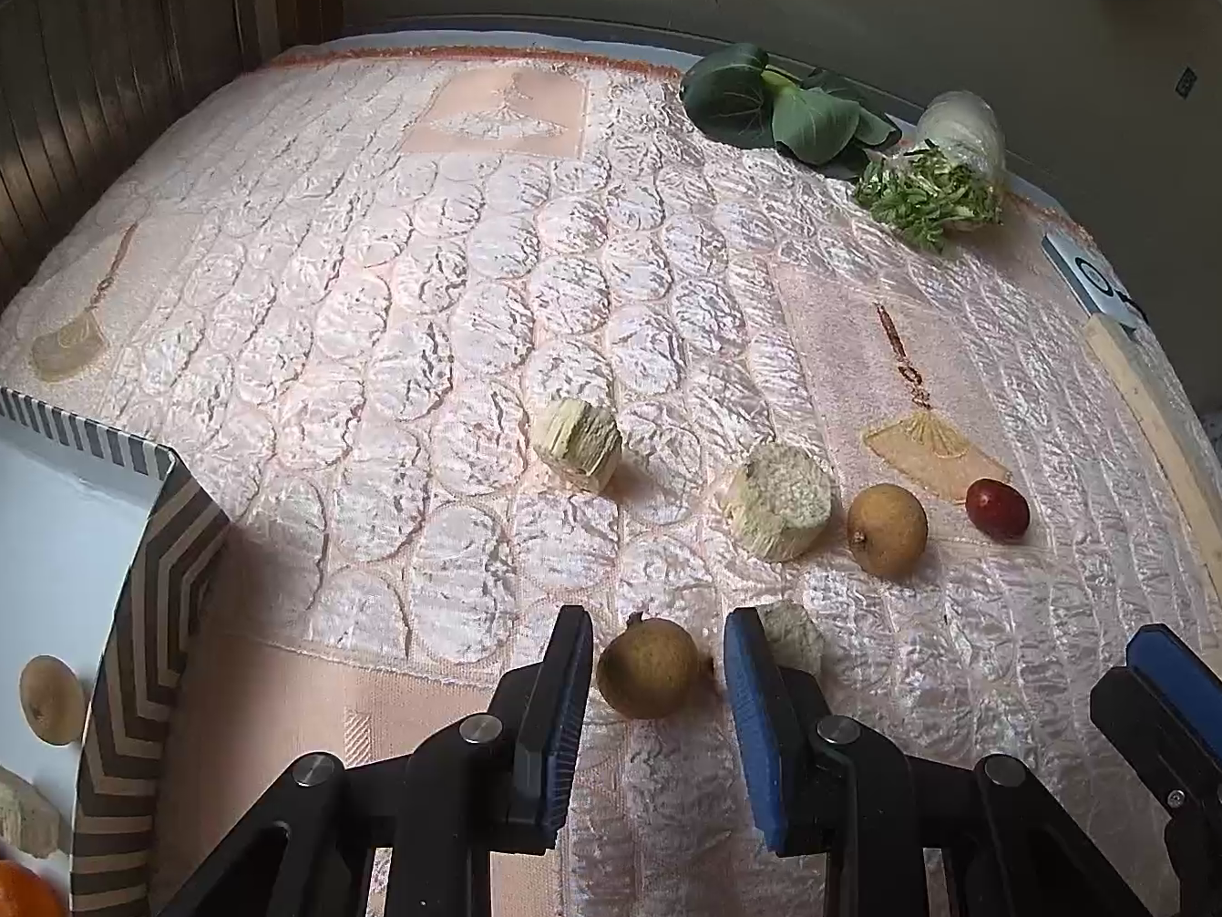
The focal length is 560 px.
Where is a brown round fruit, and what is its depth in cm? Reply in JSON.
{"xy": [888, 520], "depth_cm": 15.3}
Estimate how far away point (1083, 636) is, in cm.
17.4
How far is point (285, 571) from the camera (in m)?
0.129
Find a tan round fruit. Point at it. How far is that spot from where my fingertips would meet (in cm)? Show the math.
Where the fingertips would meet: pixel (653, 639), depth ≈ 13.1 cm
Tan round fruit: pixel (650, 664), depth ≈ 12.3 cm
Forward = object depth − fingertip depth = 12.3 − 13.1 = -0.8 cm
Right of the fingertips ≈ -0.1 cm
Down from the fingertips ≈ 0.4 cm
Distance = √(forward² + right² + down²) = √((-0.8)² + (-0.1)² + 0.4²) = 0.9 cm
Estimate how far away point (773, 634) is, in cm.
13.1
